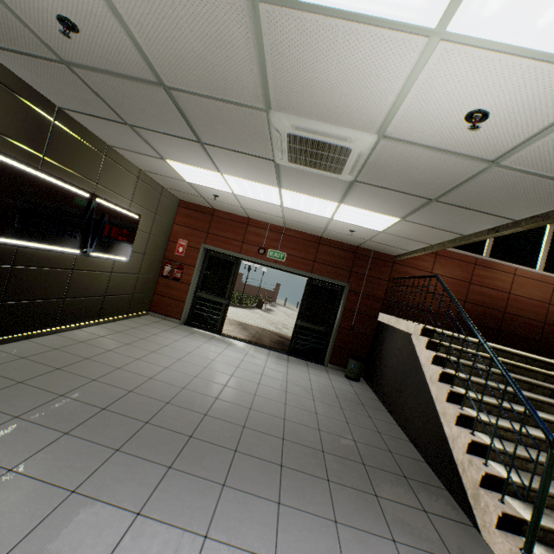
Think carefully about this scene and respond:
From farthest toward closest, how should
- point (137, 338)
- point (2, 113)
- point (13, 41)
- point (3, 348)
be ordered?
point (137, 338) > point (3, 348) > point (2, 113) > point (13, 41)

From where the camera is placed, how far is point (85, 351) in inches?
169

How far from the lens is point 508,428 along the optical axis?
3.37 meters

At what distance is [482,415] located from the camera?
357cm

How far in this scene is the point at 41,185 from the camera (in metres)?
3.70

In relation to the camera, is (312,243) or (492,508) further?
(312,243)

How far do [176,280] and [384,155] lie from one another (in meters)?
6.36

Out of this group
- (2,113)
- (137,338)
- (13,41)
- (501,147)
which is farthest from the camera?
(137,338)

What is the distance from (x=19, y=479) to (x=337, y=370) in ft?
20.7

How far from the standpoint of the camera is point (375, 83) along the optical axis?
1856 mm

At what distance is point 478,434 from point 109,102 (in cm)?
580

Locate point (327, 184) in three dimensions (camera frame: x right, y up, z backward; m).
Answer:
(0.69, 1.26, -3.79)

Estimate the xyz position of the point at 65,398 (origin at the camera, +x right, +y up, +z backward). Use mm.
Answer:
(-2297, -1320, -3006)

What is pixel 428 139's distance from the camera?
2.28 m

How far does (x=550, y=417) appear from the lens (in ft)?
12.1

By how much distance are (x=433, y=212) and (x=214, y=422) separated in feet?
12.8

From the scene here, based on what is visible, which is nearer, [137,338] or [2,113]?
[2,113]

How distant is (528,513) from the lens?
2.62 meters

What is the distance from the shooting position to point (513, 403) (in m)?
3.92

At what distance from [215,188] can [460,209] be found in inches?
165

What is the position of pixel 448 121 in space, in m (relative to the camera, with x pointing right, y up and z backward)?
(1.25, 1.13, -2.02)

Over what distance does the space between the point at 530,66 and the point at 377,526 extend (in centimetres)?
347

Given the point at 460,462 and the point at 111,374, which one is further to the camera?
the point at 111,374
